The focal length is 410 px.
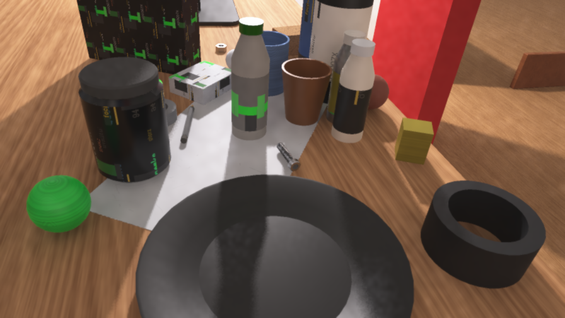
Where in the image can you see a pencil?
(187, 125)

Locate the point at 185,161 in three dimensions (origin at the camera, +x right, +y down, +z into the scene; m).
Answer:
(-0.125, 0.003, 0.525)

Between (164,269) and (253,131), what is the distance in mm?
250

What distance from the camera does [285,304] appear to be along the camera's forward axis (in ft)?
1.180

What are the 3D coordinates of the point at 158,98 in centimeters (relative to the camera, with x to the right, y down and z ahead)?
(-13.6, -6.6, 44.9)

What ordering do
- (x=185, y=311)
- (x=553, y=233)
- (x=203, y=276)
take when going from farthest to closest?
1. (x=553, y=233)
2. (x=203, y=276)
3. (x=185, y=311)

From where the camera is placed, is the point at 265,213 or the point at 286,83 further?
the point at 286,83

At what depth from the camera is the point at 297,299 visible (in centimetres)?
36.5

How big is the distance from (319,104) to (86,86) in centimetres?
31.3

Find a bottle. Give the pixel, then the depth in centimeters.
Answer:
[250,81], 52.1 centimeters

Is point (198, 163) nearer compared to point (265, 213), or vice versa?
point (265, 213)

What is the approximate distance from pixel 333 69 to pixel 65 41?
0.568 metres

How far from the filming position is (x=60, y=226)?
1.282 ft

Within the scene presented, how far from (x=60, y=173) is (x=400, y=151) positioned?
43.0 cm

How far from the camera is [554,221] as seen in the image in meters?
1.646

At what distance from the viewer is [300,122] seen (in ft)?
2.008

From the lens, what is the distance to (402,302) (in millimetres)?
352

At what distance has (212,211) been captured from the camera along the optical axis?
1.433ft

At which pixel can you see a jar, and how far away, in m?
(125, 118), 0.428 m

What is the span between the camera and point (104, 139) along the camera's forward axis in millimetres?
443

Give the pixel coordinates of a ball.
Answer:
(58, 204)
